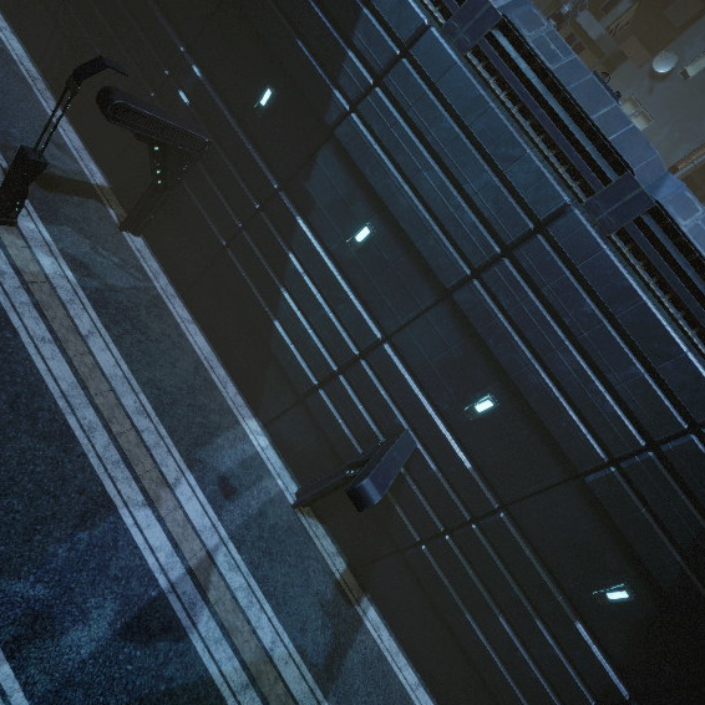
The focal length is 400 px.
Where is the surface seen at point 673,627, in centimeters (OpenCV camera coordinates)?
(830, 712, 1069)

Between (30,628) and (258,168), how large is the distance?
41.8ft

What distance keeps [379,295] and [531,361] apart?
15.3ft

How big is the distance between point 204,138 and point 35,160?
4.90 metres

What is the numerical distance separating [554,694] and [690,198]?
14148 mm

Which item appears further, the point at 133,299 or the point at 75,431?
the point at 133,299

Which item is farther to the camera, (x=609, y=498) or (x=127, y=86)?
(x=127, y=86)

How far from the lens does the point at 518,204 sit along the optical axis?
409 inches

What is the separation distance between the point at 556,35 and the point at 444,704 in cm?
2040

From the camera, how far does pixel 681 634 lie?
34.9ft

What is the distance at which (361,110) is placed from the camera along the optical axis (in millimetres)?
11282

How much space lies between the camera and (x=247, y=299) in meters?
13.9

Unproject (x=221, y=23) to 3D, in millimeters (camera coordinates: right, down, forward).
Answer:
(-4315, -10777, 12747)

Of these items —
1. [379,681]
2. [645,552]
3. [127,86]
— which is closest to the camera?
[645,552]

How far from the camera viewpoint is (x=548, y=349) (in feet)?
34.4

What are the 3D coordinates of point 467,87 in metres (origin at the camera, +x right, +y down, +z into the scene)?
(2.93, -6.78, 10.17)

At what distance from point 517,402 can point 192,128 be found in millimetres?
13086

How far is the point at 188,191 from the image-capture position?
556 inches

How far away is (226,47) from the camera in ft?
42.1

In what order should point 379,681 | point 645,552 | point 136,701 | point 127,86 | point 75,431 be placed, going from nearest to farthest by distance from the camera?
point 136,701 < point 75,431 < point 645,552 < point 379,681 < point 127,86

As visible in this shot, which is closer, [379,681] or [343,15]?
[343,15]

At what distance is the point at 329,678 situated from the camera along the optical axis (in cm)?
1134

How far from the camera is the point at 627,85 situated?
1882cm
